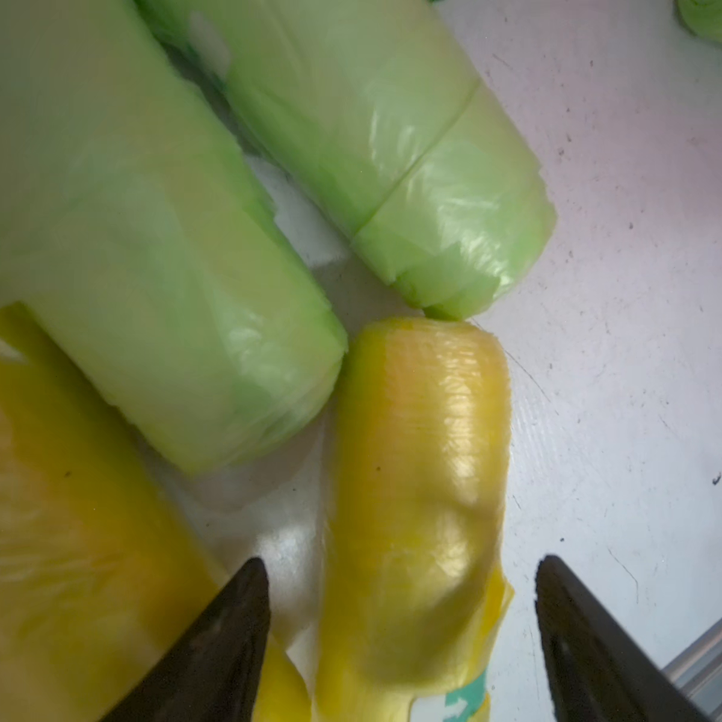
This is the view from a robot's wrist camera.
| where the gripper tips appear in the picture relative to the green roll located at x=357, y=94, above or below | below |
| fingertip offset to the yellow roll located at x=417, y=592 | 5 mm right; 3 mm down; 0 mm back |
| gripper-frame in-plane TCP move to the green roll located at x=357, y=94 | 8 mm left; 95 mm up |
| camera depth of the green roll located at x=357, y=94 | 82 mm |
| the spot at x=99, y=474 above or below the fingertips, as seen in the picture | above |
